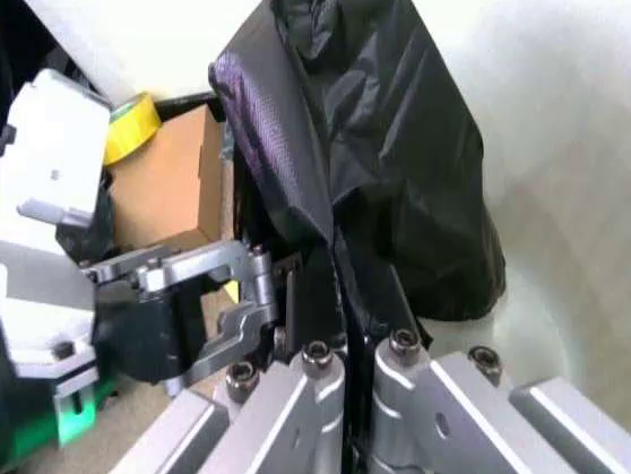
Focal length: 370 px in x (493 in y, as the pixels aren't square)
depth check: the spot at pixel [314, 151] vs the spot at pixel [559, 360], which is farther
The spot at pixel [559, 360] is deeper.

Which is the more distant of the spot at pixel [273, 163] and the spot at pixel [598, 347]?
The spot at pixel [598, 347] is the farther one.

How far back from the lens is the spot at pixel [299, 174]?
I'd say 13.3 cm.

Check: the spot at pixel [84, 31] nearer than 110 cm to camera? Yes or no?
yes

